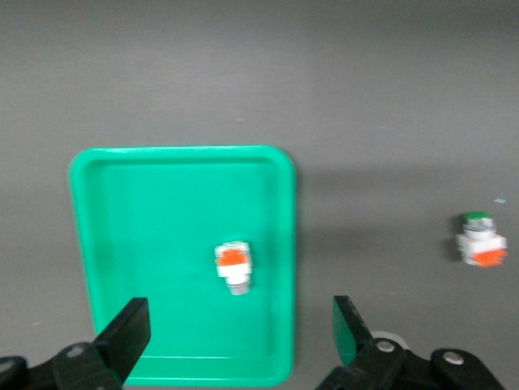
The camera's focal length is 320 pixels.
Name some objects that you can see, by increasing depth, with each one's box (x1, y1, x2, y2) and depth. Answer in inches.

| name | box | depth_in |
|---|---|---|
| white and orange connector | [457, 211, 507, 267] | 14.8 |
| white and orange connector | [215, 241, 252, 295] | 15.3 |
| green plastic tray | [71, 145, 295, 387] | 16.1 |

